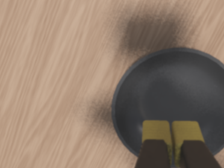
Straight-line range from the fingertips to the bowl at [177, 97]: 134 millimeters.
